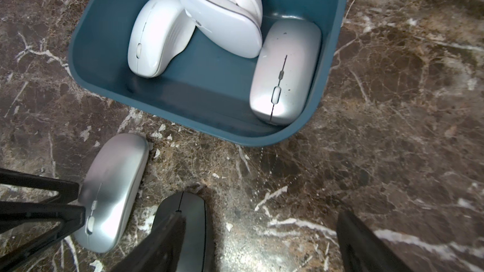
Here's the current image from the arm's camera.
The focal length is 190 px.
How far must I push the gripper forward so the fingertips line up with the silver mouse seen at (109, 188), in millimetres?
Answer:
75 mm.
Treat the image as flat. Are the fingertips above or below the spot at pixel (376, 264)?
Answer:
Above.
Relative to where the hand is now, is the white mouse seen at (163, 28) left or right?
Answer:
Left.
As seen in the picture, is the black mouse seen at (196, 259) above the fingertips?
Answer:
No.
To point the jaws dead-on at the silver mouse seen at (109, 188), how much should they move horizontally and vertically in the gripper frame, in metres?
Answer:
Left: 0.152 m, down: 0.057 m.
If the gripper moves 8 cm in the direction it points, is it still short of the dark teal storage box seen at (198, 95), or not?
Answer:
Yes.
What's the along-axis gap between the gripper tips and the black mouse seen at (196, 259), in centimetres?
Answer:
2.8 cm.
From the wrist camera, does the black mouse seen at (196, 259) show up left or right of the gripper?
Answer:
Left.
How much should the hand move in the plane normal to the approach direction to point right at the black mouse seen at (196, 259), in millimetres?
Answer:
Left: 53 mm, down: 83 mm.
